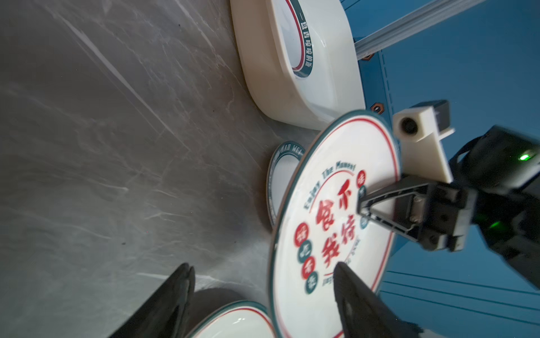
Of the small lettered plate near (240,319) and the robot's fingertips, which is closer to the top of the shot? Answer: the robot's fingertips
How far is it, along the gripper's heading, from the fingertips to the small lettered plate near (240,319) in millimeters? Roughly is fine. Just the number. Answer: 56
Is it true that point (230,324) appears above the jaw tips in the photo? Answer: no
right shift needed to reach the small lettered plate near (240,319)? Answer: no
